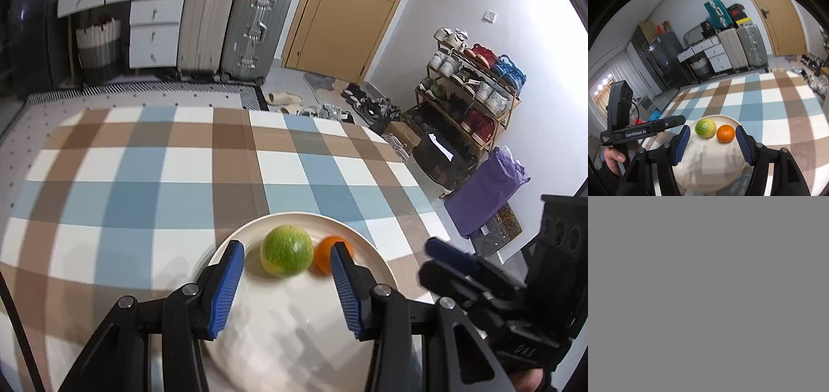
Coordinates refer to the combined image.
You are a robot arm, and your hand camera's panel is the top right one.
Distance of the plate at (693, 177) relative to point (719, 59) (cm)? Best guess: 202 cm.
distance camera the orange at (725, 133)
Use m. Looks like 0.20 m.
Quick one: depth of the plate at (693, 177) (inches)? Around 6 in.
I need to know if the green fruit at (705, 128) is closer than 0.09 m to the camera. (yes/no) No.
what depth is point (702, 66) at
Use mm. Depth: 1988 mm.
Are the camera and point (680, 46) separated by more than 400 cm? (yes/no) No.
